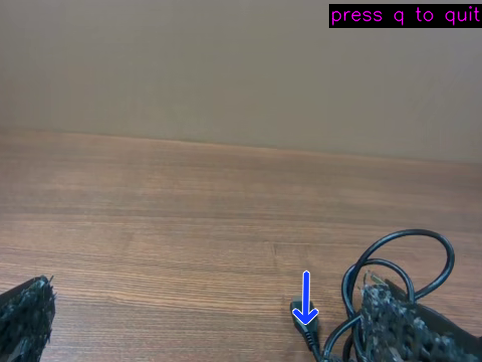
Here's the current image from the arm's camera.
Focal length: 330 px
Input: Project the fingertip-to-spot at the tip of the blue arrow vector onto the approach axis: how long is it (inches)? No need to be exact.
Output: 5 in
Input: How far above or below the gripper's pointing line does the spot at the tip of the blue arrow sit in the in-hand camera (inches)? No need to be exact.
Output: 6 in down
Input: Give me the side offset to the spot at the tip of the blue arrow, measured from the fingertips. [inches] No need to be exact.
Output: 3 in right
